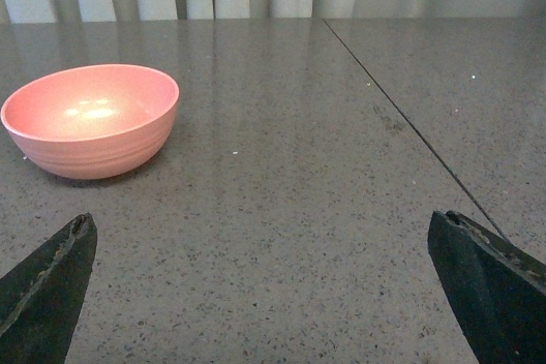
How far forward along the gripper's pointing direction does the bowl at (90, 120) sit relative to the gripper's fingertips? A rough figure will do. Spell it out.
Answer: Two hundred sixty-four millimetres.
Must the end effector translate rightward to align with the bowl at (90, 120)? Return a boolean.
Answer: False
